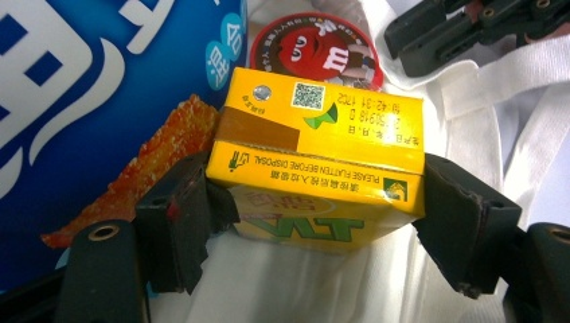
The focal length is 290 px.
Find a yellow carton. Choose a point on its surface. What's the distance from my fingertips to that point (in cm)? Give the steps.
Where the fingertips would meet: at (311, 167), depth ≈ 11.2 cm
Yellow carton: at (317, 158), depth ≈ 8.2 cm
Ahead = object depth - fingertip depth = 8.2 - 11.2 = -3.0 cm
Right of the fingertips ≈ -0.1 cm
Down from the fingertips ≈ -0.3 cm
Straight-line distance = sqrt(ahead^2 + right^2 + down^2) = sqrt((-3.0)^2 + (-0.1)^2 + (-0.3)^2) = 3.0 cm
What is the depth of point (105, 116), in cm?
7.2
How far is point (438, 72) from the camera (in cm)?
17.7
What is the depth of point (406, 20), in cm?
18.4
